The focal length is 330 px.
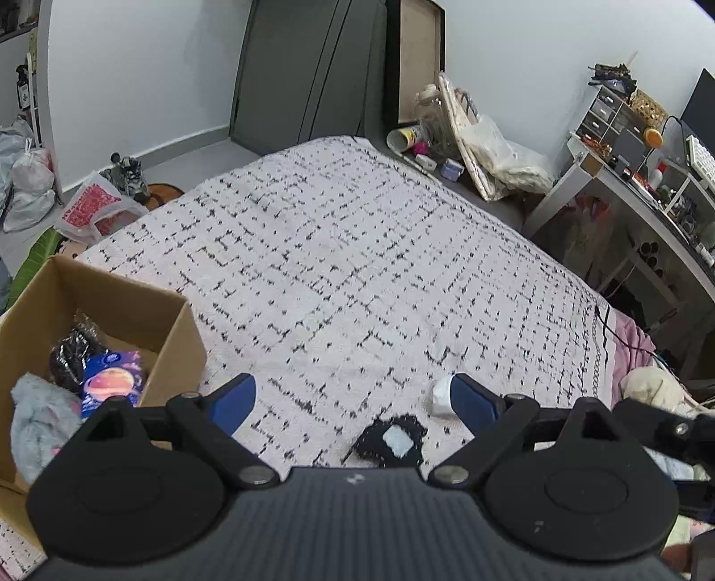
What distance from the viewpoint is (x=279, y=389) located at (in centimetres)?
28.9

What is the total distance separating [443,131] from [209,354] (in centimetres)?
79.3

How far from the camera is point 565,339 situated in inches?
16.61

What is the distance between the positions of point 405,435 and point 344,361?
0.315 feet

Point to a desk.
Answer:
[635,192]

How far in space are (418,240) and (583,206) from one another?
0.676 metres

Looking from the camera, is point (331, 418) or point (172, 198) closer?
point (331, 418)

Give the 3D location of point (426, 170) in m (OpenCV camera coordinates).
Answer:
(0.179, -0.318, 0.775)

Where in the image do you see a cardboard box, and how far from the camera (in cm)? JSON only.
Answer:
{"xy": [179, 326], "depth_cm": 19.9}

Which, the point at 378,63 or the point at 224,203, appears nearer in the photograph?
the point at 224,203

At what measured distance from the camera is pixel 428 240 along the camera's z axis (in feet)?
1.650

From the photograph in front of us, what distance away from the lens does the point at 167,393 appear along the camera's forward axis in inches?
7.52

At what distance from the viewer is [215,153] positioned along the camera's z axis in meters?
1.389

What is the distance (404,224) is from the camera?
1.683 feet

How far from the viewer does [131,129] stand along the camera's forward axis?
3.278 ft

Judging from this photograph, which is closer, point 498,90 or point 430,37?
point 430,37

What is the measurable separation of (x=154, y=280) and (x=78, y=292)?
0.108 metres

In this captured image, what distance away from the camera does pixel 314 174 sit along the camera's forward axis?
1.749 feet

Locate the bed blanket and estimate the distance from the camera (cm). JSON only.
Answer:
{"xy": [358, 250], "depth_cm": 43.7}

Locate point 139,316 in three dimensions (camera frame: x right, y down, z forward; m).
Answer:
(-0.175, 0.014, 0.230)
